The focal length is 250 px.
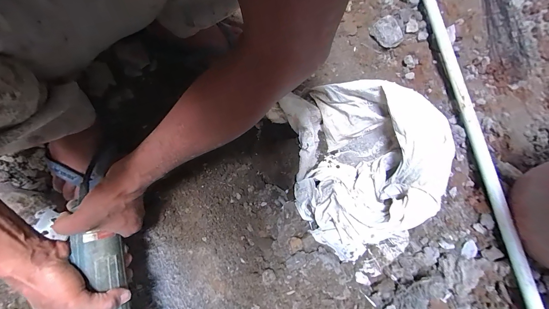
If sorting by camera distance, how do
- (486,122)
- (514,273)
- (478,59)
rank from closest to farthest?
(514,273)
(486,122)
(478,59)

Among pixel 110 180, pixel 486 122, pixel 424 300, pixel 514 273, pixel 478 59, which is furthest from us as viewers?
pixel 478 59

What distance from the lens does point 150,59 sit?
0.517m

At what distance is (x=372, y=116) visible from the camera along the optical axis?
399 mm

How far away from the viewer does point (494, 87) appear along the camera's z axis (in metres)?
0.562

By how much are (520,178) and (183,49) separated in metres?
0.694

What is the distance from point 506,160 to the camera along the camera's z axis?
524 millimetres

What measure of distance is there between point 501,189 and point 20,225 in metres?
0.746

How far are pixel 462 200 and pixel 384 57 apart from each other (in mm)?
337

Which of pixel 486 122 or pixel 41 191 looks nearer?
pixel 41 191

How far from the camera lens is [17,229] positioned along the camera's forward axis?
1.004ft

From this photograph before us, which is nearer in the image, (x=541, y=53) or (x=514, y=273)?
(x=514, y=273)

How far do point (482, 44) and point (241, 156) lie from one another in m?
0.618

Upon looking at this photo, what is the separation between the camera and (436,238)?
1.618 feet

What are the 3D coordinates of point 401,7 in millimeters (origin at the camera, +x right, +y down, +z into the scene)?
(292, -340, 588)

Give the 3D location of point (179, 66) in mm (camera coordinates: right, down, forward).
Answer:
(-187, -174, 501)

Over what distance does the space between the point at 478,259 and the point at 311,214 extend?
0.330 metres

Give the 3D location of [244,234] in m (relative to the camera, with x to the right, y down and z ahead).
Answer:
(-0.049, 0.132, 0.421)

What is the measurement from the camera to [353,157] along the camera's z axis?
1.496ft

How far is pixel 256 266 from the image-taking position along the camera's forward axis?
1.354 ft

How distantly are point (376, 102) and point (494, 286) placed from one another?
43.2 cm

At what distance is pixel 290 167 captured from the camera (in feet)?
1.431

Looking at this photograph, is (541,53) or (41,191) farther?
(541,53)
